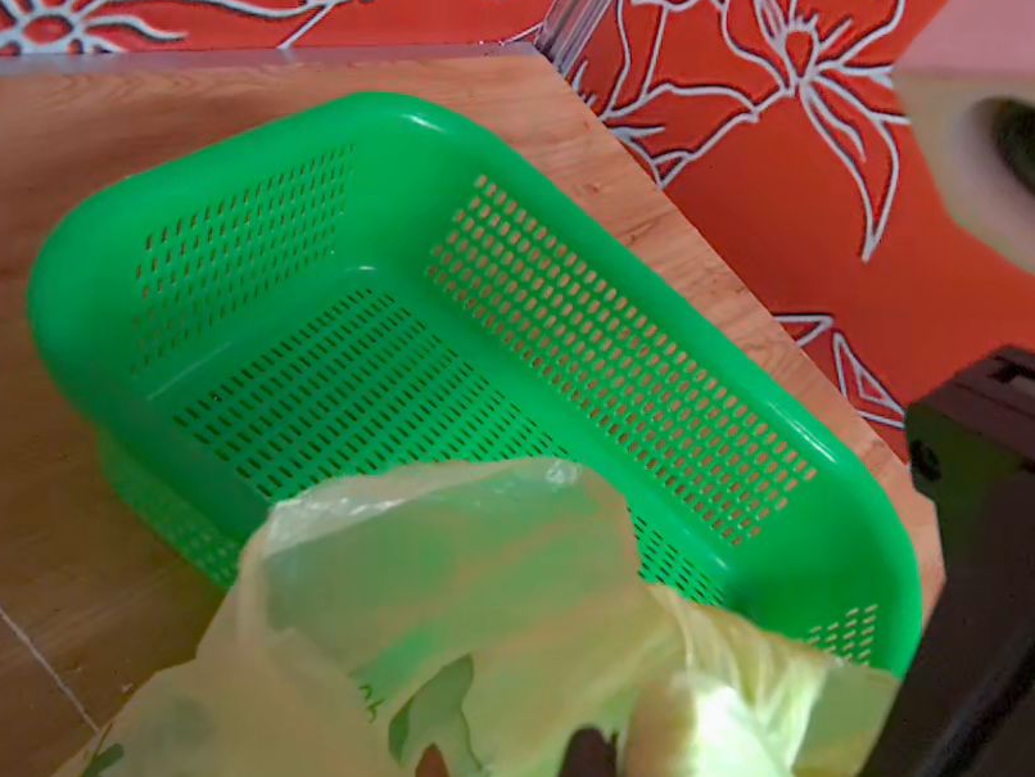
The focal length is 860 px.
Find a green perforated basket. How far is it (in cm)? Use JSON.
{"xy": [337, 299], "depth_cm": 46.8}
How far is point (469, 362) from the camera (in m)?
0.495
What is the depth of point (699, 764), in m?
0.089
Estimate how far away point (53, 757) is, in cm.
28.2
